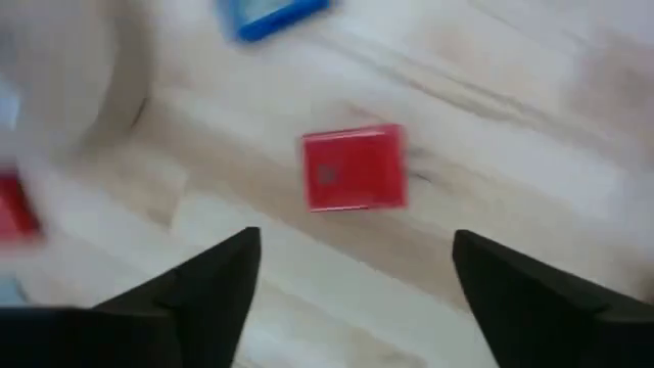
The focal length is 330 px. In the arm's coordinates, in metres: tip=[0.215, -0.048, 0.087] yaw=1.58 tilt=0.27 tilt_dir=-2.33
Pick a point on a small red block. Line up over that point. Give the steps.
Small red block: pixel (355, 180)
Where the gripper would land: (373, 198)
Offset right in the picture ≈ -0.010 m
Offset up in the picture ≈ 0.010 m
Picture right, in the arm's axes = (cos(yaw), sin(yaw)) = (cos(1.58), sin(1.58)) = (-0.009, 1.000)
Picture up, in the arm's axes = (-sin(yaw), cos(yaw)) = (-1.000, -0.009)
Move = offset right × picture right + offset up × picture up = -0.010 × (-0.009, 1.000) + 0.010 × (-1.000, -0.009) = (-0.010, -0.010) m
New position = tip + move = (0.215, -0.048) + (-0.010, -0.010) = (0.205, -0.058) m
Distance to move = √((-0.010)² + (-0.010)²) = 0.014 m
Already lined up (within 0.02 m)? 0.014 < 0.02, so yes
